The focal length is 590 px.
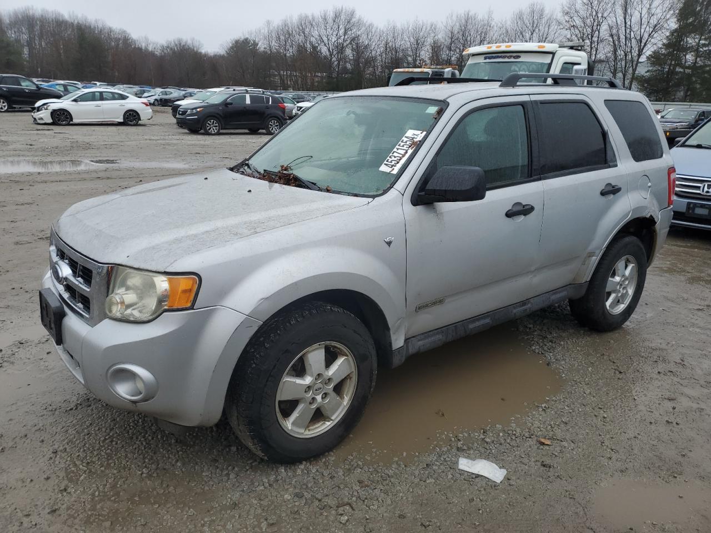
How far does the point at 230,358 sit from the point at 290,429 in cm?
57

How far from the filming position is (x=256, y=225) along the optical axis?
2791mm

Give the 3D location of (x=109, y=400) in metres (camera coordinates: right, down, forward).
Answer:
(-1.07, 0.58, 2.59)

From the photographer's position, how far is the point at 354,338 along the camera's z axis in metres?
2.97

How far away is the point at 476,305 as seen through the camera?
3.63 m

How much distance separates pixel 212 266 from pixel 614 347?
339 centimetres

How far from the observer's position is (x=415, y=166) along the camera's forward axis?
3219 millimetres

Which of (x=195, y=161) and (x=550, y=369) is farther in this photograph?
(x=195, y=161)

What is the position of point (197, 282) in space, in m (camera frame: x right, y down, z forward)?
(-0.65, 0.07, 2.46)

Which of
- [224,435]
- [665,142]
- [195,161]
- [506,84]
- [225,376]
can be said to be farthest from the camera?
[195,161]

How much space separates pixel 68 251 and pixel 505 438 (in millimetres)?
2492

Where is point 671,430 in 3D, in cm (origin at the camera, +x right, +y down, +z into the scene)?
(185, 96, 347)

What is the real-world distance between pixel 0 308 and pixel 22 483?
248 centimetres

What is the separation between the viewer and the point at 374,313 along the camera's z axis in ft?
10.2

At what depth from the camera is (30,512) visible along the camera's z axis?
2613mm

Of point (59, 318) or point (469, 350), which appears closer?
point (59, 318)

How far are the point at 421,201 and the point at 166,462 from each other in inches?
73.7

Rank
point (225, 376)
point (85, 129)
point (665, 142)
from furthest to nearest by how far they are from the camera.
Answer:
point (85, 129) → point (665, 142) → point (225, 376)

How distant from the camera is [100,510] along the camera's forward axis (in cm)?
264

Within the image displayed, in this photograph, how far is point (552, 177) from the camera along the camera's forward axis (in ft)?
12.8

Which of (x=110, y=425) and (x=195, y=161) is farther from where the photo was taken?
(x=195, y=161)

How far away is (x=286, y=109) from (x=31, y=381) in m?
22.2

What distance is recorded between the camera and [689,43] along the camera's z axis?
164 feet
